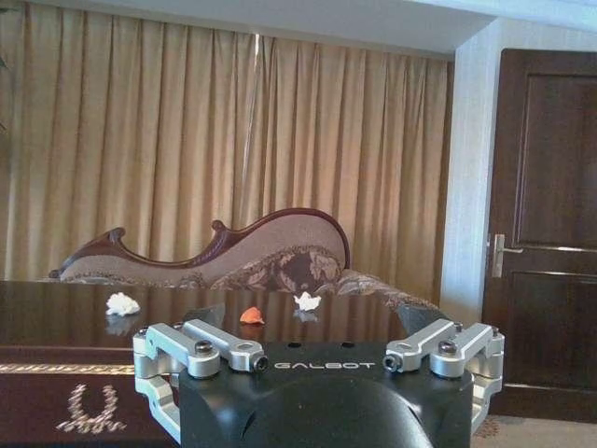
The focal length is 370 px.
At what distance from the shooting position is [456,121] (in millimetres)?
2466

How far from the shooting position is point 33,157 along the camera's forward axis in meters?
2.467

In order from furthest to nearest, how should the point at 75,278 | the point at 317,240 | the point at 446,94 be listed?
the point at 446,94 → the point at 317,240 → the point at 75,278

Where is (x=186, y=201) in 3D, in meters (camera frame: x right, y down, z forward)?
(-0.786, -0.180, 2.639)

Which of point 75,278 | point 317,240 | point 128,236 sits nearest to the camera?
point 75,278

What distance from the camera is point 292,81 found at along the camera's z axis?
2.748 metres

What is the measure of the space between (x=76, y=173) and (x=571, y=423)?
133.14 inches

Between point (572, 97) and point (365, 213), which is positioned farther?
point (365, 213)

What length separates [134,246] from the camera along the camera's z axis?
2565 millimetres

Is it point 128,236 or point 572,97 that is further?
point 128,236

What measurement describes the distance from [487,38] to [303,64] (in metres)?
1.241

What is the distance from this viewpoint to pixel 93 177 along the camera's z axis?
8.308 feet

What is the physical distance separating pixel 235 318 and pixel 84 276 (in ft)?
4.799

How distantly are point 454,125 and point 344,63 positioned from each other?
0.962 metres

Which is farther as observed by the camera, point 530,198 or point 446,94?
point 446,94

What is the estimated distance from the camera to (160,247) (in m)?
2.616

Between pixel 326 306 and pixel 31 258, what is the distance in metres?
2.474

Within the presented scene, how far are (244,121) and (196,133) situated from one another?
35.9 centimetres

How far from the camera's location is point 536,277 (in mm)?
1980

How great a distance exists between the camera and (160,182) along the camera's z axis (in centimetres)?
259.9

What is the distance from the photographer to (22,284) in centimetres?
91.0

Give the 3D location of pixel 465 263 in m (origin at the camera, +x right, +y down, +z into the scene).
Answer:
(1.053, 0.232, 2.240)

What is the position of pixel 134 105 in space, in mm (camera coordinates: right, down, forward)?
(-1129, -847, 2560)
